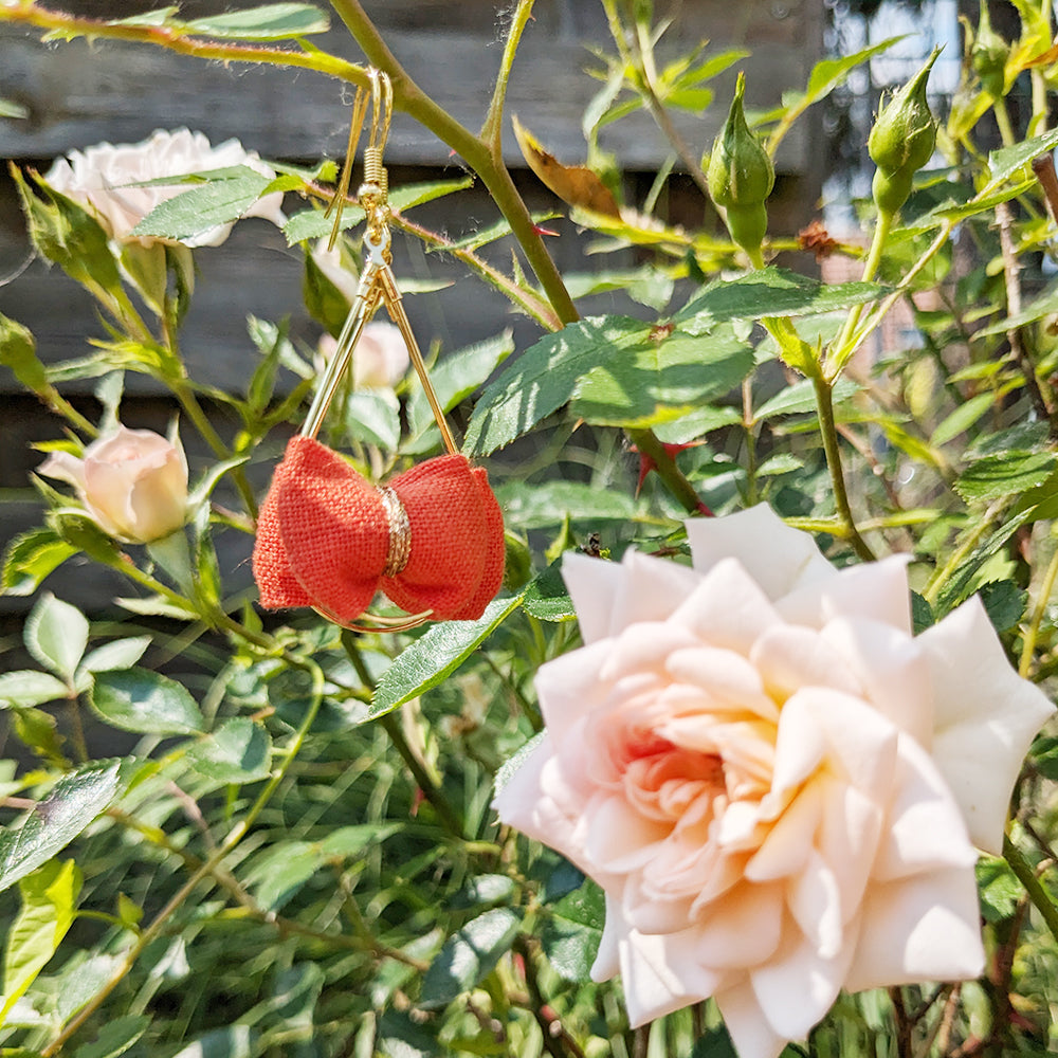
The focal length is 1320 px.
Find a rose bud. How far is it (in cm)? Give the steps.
Pixel: (742, 178)
Opposite edges: (740, 74), (754, 262)
Apparent size = sqrt((754 - 740)**2 + (262 - 74)**2) = 189 px
Real size ~ 2.3 cm
Distance = focal length * real size / apparent size = 1320 * 2.3 / 189 = 16.1 cm
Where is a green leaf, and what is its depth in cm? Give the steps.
Pixel: (605, 378)
Opposite edges: (478, 403), (749, 350)
Apparent size = sqrt((749 - 478)**2 + (403 - 350)**2) = 276 px
Real size ~ 2.9 cm
Distance = focal length * real size / apparent size = 1320 * 2.9 / 276 = 13.9 cm
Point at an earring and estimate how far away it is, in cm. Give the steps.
Pixel: (354, 513)
Opposite edges: (371, 73), (384, 627)
Apparent size = sqrt((384 - 371)**2 + (627 - 73)**2) = 554 px
Real size ~ 7.3 cm
Distance = focal length * real size / apparent size = 1320 * 7.3 / 554 = 17.4 cm
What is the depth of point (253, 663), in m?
0.233
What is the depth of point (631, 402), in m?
0.133
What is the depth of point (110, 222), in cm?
21.8
